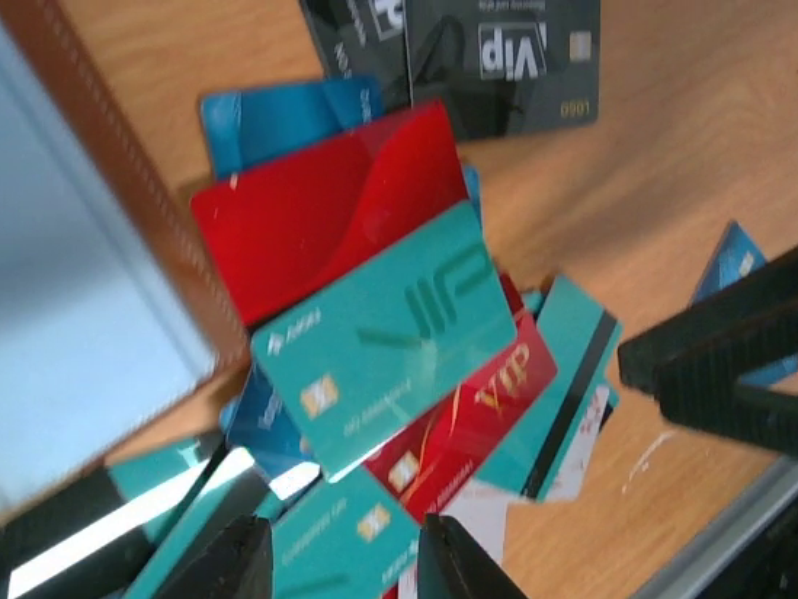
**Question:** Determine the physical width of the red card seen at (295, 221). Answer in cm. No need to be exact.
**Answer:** 4 cm

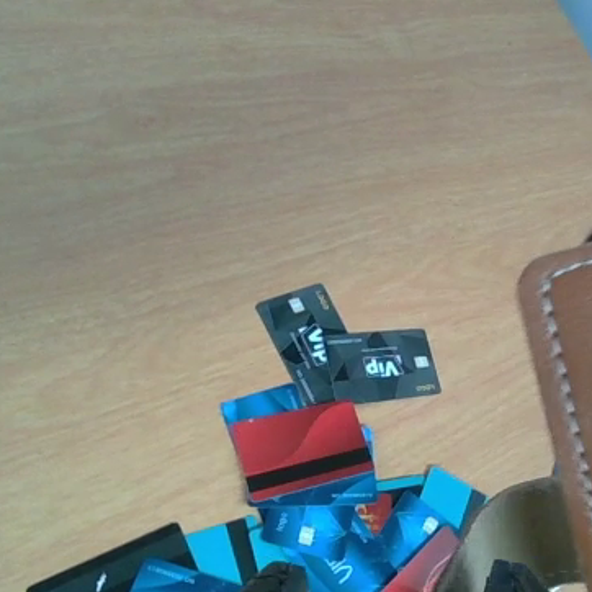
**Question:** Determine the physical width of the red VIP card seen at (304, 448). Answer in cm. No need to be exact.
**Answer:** 5 cm

